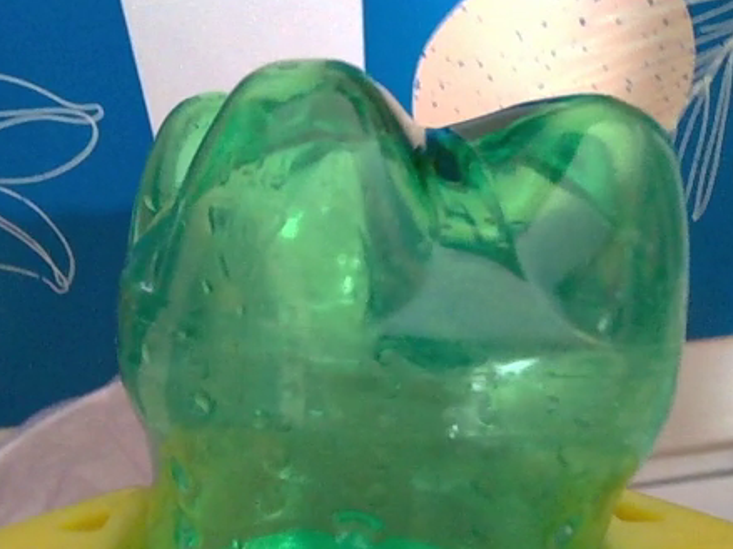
From the lens, point 104,344 is about 456 millimeters away.
The segment joining point 715,47 and point 318,14 has a length of 236 millimeters.
Seen from the camera, point 316,5 lies at a depth of 343 millimeters.
The distance between the lens and point 715,47 is 391 millimeters.
